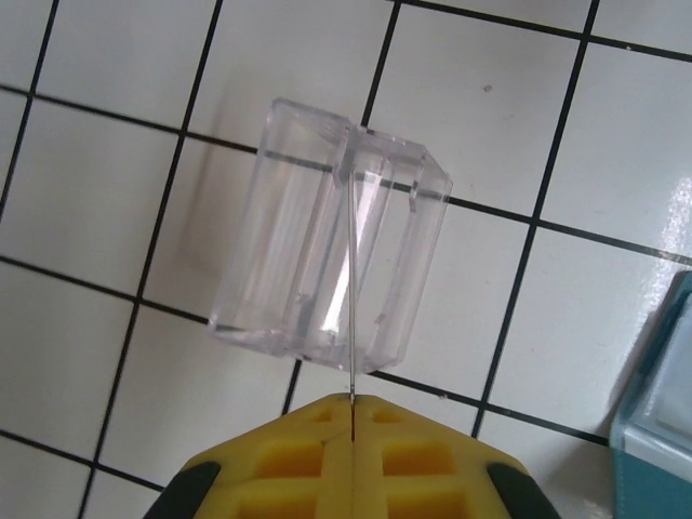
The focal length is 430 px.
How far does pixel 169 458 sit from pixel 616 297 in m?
0.26

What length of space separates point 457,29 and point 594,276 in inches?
5.86

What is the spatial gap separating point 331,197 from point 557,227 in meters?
0.12

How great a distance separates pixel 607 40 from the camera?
22.0 centimetres

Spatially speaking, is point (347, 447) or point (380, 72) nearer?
point (347, 447)

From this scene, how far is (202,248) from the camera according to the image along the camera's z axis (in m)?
0.24

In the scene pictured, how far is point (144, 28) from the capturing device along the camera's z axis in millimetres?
248

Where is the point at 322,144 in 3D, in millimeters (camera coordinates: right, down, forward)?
(-12, -65, 235)

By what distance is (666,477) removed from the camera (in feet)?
0.66

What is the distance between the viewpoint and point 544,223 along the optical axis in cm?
22.2

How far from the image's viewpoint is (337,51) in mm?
236

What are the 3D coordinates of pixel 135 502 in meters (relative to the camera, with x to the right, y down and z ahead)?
(-0.120, 0.138, 0.244)

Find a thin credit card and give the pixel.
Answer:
(351, 324)

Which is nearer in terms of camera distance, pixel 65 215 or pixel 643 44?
pixel 643 44

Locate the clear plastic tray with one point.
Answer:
[324, 270]

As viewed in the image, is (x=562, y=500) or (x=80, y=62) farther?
(x=80, y=62)

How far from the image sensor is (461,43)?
0.749 ft

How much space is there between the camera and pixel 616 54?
219 mm

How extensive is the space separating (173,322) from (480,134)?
0.20 m
